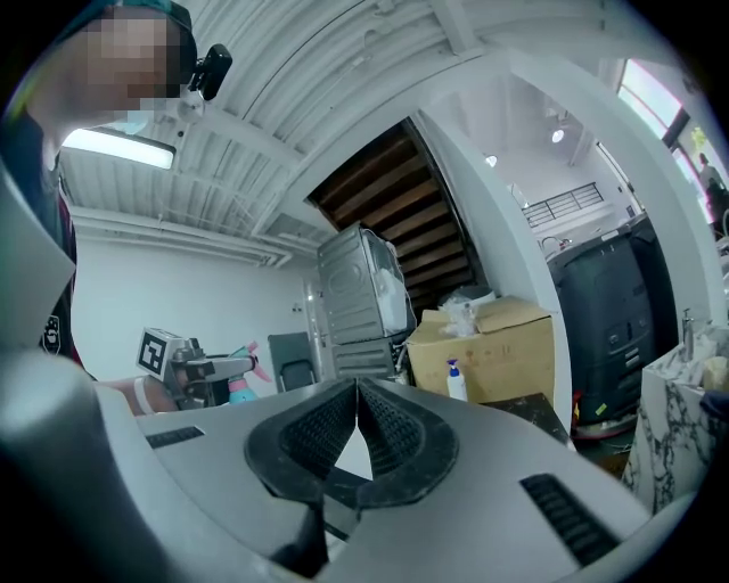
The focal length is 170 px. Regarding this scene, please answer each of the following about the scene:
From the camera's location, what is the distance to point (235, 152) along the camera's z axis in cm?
107.5

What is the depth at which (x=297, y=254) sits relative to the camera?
9.288 feet

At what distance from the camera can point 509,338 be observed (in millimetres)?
437

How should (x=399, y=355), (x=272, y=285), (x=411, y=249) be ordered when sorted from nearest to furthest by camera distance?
1. (x=399, y=355)
2. (x=411, y=249)
3. (x=272, y=285)

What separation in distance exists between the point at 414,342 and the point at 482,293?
1.00 metres

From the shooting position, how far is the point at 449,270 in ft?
7.16

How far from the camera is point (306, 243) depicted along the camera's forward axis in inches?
90.00

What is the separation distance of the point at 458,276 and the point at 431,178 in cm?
138.2

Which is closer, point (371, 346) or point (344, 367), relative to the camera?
point (371, 346)

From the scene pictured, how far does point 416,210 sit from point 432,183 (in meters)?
0.34

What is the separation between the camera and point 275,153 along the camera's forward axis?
1.12 m

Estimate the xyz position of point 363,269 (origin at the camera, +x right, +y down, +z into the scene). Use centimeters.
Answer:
(-0.3, -14.2, 115.3)

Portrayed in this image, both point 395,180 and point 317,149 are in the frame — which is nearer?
point 317,149

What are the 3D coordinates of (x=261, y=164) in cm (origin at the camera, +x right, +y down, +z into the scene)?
(-99.9, -122.3, 130.0)

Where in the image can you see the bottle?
(242, 392)

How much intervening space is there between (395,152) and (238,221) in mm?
2047

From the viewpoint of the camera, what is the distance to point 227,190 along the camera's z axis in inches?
50.11

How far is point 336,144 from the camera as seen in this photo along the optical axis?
3.776 feet
